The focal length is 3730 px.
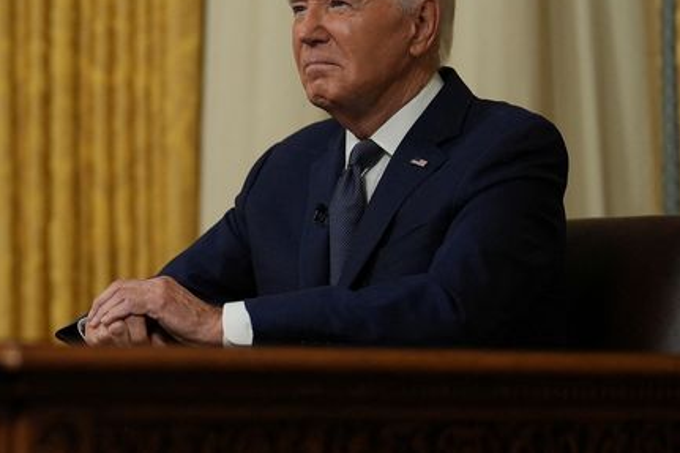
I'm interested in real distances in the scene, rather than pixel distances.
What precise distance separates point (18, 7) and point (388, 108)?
175 inches

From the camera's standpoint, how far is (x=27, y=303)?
36.9ft

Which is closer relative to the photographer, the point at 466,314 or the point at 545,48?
the point at 466,314

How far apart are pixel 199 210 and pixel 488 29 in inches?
67.7

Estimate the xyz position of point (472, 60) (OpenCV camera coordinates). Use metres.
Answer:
(0.34, -0.43, 9.71)

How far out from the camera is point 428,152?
6.67 meters

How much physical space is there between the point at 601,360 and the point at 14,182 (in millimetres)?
6989

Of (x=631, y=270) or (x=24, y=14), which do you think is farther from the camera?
(x=24, y=14)

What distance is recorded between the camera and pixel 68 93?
11233 mm

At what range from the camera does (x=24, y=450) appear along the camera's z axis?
12.4 feet

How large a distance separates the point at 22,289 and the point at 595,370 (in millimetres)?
6952

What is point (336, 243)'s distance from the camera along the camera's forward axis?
673 centimetres

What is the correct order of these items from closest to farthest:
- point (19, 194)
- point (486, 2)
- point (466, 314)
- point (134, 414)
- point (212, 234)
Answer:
point (134, 414), point (466, 314), point (212, 234), point (486, 2), point (19, 194)

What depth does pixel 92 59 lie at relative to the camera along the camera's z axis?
1133 centimetres

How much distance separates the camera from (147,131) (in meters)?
11.3

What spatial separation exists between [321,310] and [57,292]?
216 inches

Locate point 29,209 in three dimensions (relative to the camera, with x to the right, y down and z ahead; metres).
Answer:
(-0.94, -0.05, 11.27)

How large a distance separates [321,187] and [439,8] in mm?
438

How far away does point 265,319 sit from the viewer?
5.79 meters

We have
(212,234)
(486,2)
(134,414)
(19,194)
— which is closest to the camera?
(134,414)

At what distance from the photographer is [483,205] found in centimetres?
628

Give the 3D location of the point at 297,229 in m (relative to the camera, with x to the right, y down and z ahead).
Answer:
(-0.08, 0.01, 7.10)

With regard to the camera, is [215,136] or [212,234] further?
[215,136]
